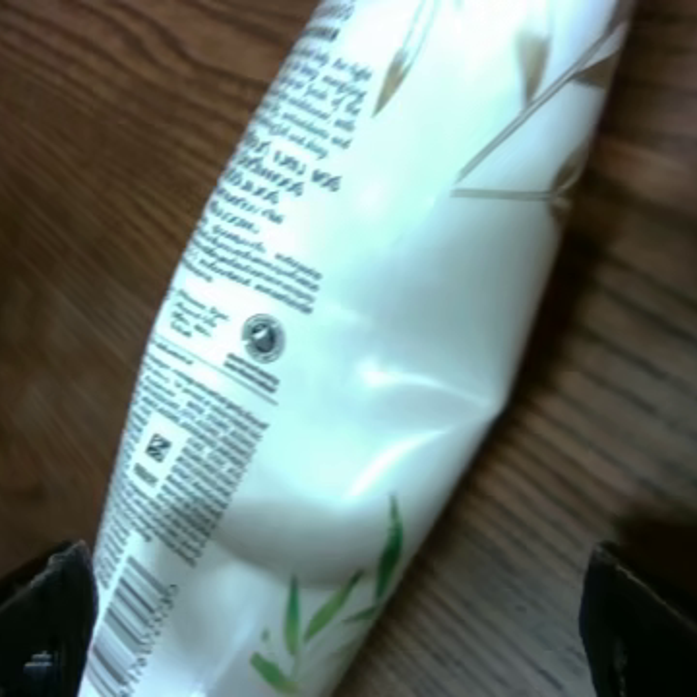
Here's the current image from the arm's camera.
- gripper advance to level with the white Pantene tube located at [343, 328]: 18 mm
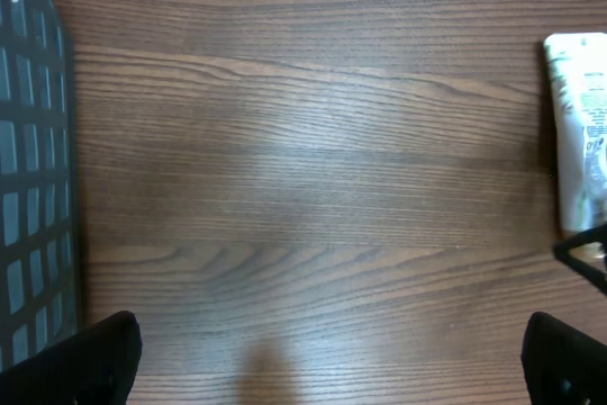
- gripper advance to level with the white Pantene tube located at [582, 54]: 287 mm
